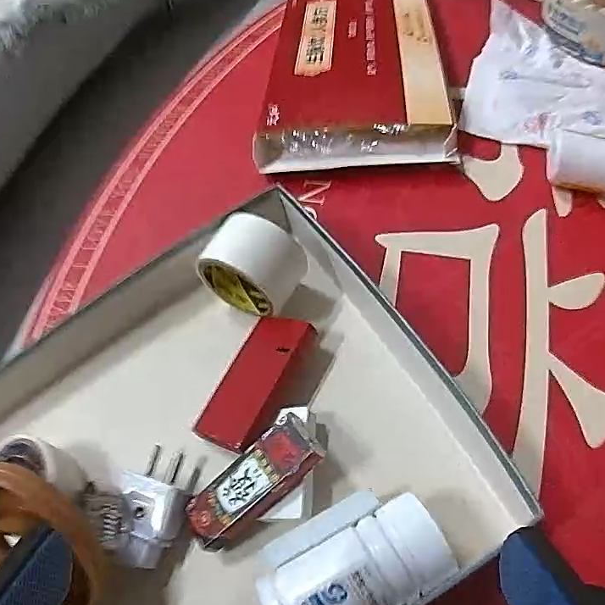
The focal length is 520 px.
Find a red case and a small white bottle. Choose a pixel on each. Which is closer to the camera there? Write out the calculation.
Red case: pixel (244, 406), depth ≈ 23.2 cm
Small white bottle: pixel (362, 574), depth ≈ 17.2 cm
Compare the depths: 17.2 < 23.2
Closer to the camera: small white bottle
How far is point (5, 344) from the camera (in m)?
0.89
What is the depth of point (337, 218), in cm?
29.1
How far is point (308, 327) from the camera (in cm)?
24.2
